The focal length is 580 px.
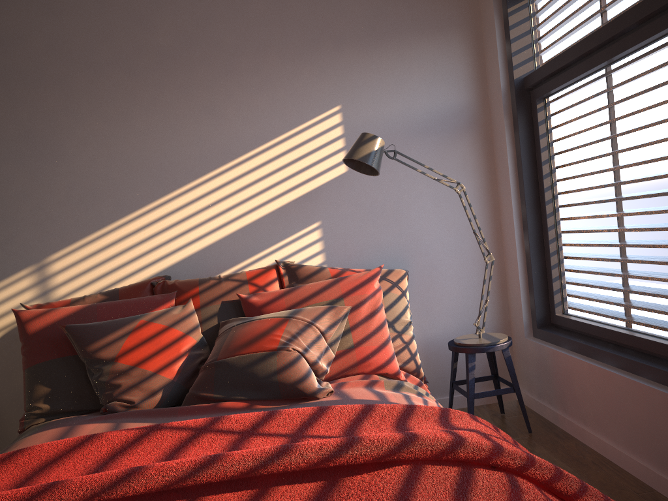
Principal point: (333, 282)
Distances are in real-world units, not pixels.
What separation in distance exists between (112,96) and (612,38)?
2494 mm

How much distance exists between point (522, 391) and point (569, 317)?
60 cm

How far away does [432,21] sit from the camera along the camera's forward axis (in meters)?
3.33

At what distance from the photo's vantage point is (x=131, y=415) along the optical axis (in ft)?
7.34

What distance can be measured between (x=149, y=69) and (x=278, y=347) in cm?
186

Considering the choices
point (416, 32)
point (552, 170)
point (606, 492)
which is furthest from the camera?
point (416, 32)

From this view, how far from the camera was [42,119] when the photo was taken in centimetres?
315

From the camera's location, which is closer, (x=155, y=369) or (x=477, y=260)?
(x=155, y=369)

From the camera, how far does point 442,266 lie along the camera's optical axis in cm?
344

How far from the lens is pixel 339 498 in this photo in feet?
4.47

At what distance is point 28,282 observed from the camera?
10.5ft

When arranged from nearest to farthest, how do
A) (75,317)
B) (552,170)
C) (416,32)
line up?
(75,317)
(552,170)
(416,32)

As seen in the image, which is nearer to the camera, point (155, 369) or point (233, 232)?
point (155, 369)

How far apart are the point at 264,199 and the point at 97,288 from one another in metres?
1.06

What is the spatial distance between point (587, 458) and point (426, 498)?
161 centimetres

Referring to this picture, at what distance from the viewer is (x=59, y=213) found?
3.19 m

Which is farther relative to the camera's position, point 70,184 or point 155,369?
point 70,184

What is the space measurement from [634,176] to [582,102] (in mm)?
519

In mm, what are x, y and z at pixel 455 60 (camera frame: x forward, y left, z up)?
(3362, -704, 1288)

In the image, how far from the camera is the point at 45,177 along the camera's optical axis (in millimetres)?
3170

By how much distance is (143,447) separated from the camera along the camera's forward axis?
5.42 ft

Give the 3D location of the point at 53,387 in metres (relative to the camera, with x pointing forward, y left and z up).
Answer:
(2.51, 1.22, -0.46)

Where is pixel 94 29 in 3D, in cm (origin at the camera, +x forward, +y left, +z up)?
(314, 130, 137)
